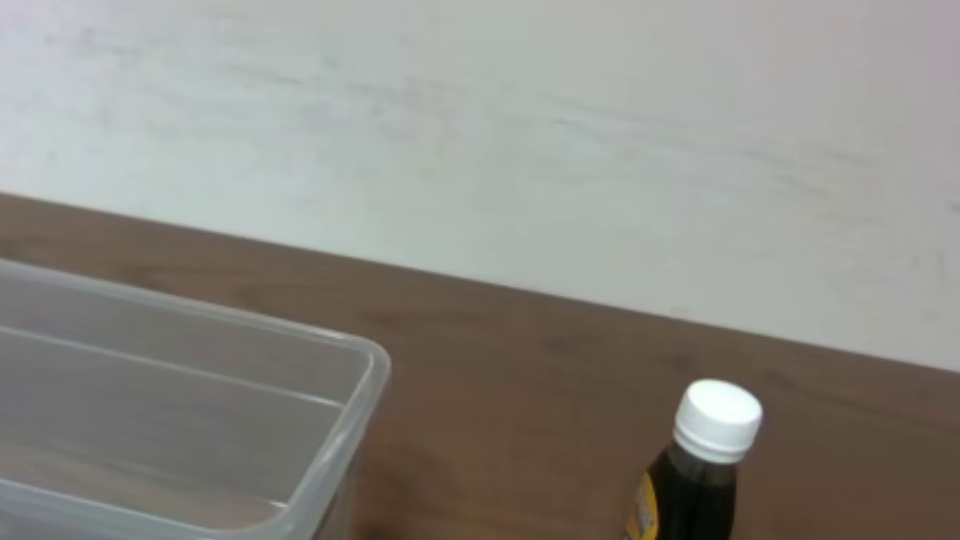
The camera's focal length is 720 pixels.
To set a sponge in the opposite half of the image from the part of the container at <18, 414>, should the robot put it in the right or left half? Right
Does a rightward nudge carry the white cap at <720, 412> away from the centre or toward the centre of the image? Away from the centre
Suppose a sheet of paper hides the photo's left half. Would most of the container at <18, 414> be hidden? Yes
